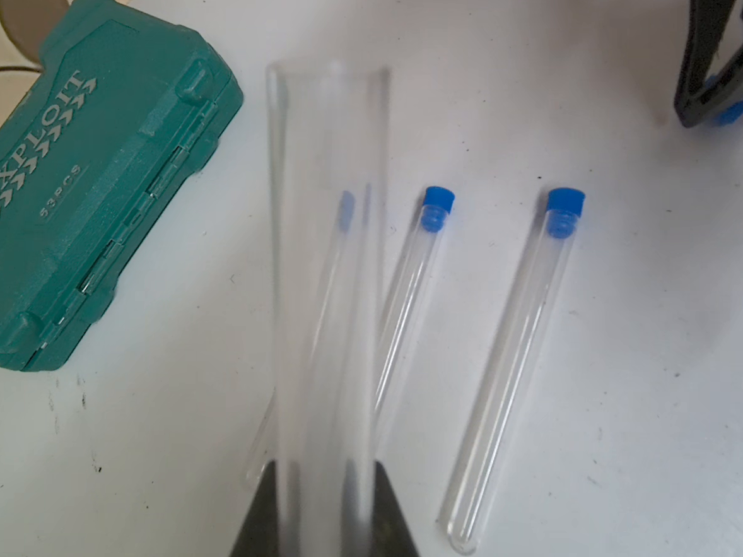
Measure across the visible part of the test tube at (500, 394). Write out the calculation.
Physical size ≈ 16.1 cm
Edge pixels: (453, 548), (565, 188)
Size in pixels = √((565 - 453)² + (548 - 188)²) = 377 px
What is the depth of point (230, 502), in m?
0.22
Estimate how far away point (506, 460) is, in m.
0.18
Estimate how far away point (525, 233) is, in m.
0.21
